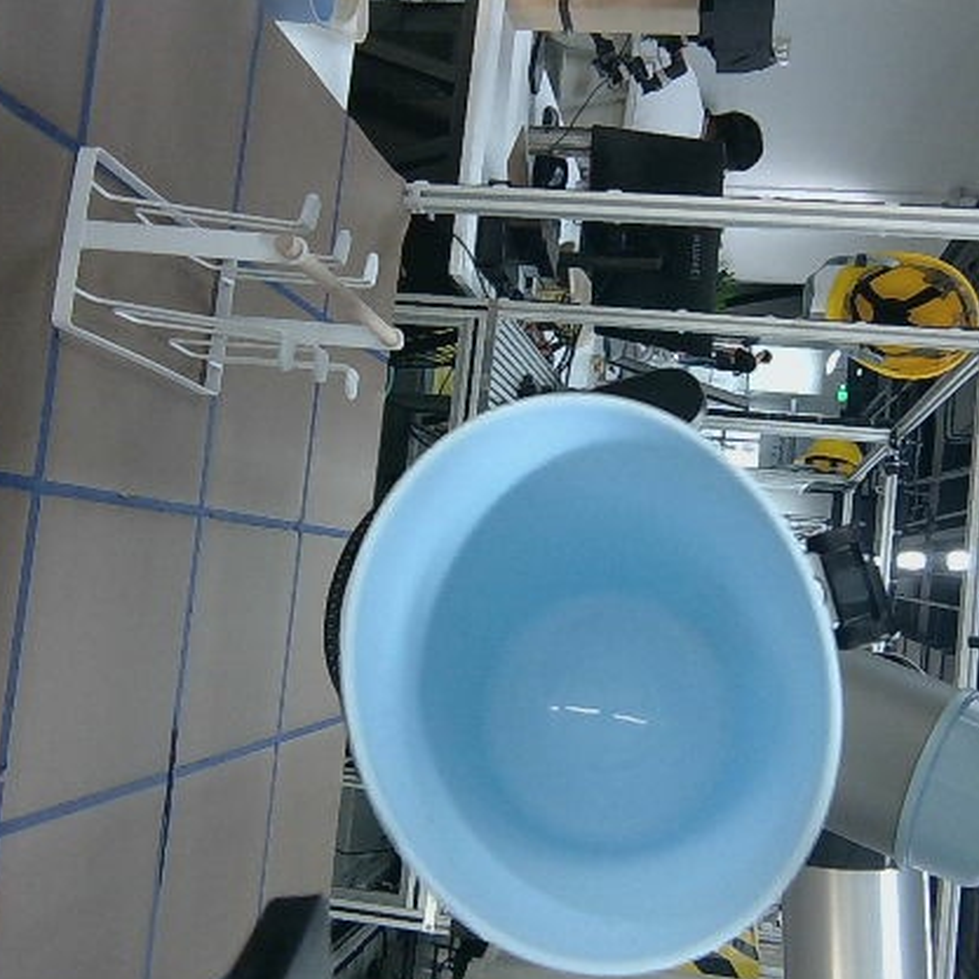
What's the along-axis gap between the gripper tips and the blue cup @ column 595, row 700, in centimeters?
4.7 centimeters.
